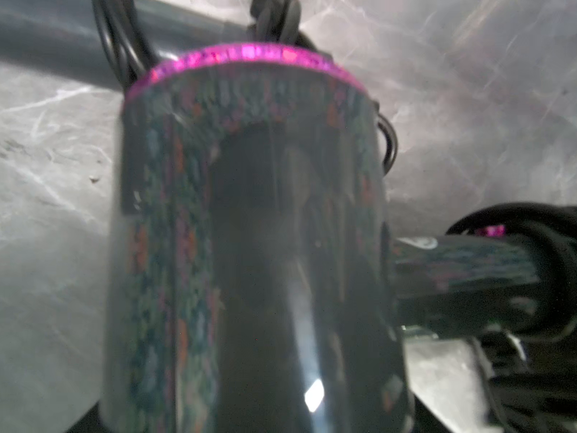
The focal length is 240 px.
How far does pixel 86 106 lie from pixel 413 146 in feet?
0.55

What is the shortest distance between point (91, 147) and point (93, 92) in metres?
0.03

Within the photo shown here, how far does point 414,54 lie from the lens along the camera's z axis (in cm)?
16.0

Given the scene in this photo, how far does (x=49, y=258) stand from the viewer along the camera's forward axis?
0.09 meters

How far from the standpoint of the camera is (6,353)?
78mm

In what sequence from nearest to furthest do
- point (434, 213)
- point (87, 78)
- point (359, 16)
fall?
point (87, 78), point (434, 213), point (359, 16)

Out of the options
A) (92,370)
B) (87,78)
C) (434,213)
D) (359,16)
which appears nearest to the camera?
(92,370)

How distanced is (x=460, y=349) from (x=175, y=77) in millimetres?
157

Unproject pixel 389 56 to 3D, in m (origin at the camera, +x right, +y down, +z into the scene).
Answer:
(0.060, -0.091, 0.155)

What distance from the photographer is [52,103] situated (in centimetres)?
10.1

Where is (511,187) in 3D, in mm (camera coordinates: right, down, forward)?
(125, -15, 151)

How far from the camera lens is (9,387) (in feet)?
0.25

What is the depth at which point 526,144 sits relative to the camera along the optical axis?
0.16 m

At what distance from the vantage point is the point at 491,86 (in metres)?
0.17

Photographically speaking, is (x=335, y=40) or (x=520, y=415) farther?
(x=335, y=40)

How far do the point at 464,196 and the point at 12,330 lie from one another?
21.5 centimetres

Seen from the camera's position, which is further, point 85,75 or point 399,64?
point 399,64

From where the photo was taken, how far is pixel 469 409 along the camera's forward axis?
0.384ft

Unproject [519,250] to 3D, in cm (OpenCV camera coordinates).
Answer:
(9.6, 1.4, 11.2)

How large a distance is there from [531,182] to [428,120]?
0.223 ft

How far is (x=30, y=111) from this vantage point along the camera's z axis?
0.10 metres

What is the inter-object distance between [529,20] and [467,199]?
148 millimetres

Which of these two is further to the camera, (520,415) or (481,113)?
(481,113)
